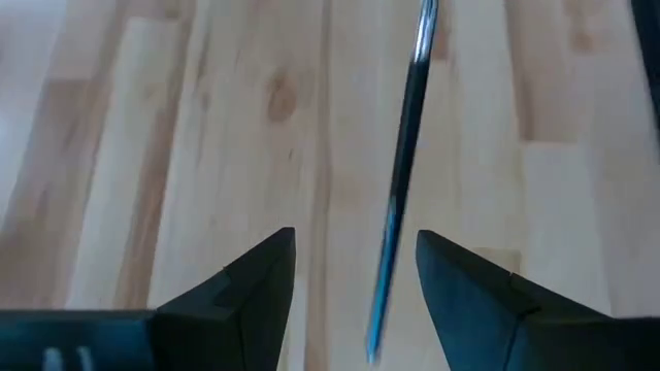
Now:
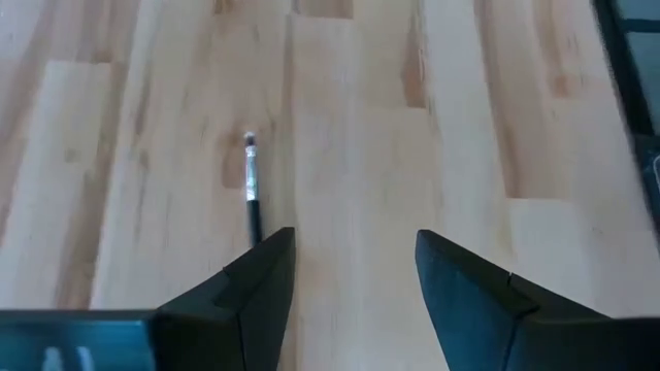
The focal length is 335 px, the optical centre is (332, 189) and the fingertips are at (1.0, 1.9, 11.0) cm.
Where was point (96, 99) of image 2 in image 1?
[166, 49]
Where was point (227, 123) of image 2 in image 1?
[273, 69]
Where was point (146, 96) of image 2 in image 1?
[207, 47]
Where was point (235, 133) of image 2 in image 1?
[280, 78]
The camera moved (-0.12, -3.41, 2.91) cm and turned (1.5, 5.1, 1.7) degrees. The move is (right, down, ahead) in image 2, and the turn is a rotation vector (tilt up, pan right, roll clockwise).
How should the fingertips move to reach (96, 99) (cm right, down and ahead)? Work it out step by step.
In image 1: (166, 49)
Lens distortion: small
Without the rotation = (166, 49) rotated by (-1.5, -5.1, -1.7) degrees = (125, 58)
Disparity in y = 58 - 99 = -41 px
Pixels from centre = 58 - 189 = -131 px
Depth = (focal length * move down - pixels from centre * move ahead) / disparity = (335 * (-3.41) - (-131) * 2.91) / (-41) = (-1142.35 - (-381.21)) / (-41) = -761.14 / (-41) = 18.6 cm
Right of the camera ~ -13.3 cm
Down from the camera ~ -5.0 cm
From the fingertips = (right, down, depth) - fingertips = (-13.3, -5.0, 18.6) - (1.0, 1.9, 11.0) = (-14.3, -6.9, 7.6) cm
Would the fingertips close on that exact spot? no
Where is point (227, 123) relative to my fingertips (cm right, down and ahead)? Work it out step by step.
In image 1: (273, 69)
Lens distortion: small
Without the rotation = (273, 69) rotated by (-1.5, -5.1, -1.7) degrees = (239, 79)
Disparity in y = 79 - 123 = -44 px
Pixels from centre = 79 - 189 = -110 px
Depth = (focal length * move down - pixels from centre * move ahead) / disparity = (335 * (-3.41) - (-110) * 2.91) / (-44) = (-1142.35 - (-320.1)) / (-44) = -822.25 / (-44) = 18.7 cm
Right of the camera = (x - centre x) * depth / focal length = (227 - 332) * 18.7 / 335 = -5.9 cm
Down from the camera = (y - centre y) * depth / focal length = (123 - 189) * 18.7 / 335 = -3.7 cm
From the fingertips = (right, down, depth) - fingertips = (-5.9, -3.7, 18.7) - (1.0, 1.9, 11.0) = (-6.9, -5.6, 7.7) cm
Would the fingertips close on that exact spot? no
